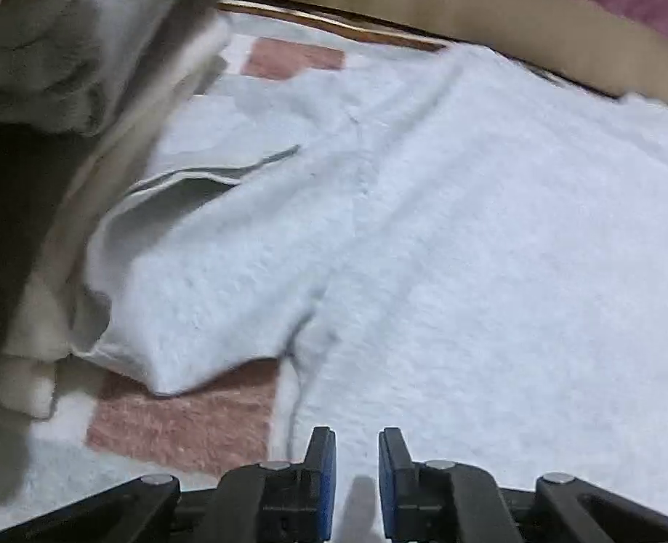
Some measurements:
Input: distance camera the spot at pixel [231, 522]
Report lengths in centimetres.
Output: 7.9 cm
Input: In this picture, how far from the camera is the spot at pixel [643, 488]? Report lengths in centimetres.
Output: 18.6 cm
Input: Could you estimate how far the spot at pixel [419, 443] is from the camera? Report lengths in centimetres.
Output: 18.5 cm
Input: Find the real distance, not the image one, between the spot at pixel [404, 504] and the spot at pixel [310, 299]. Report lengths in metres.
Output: 0.125 m
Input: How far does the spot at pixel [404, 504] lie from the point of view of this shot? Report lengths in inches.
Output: 3.9 in
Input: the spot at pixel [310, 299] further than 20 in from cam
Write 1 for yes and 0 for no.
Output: 0
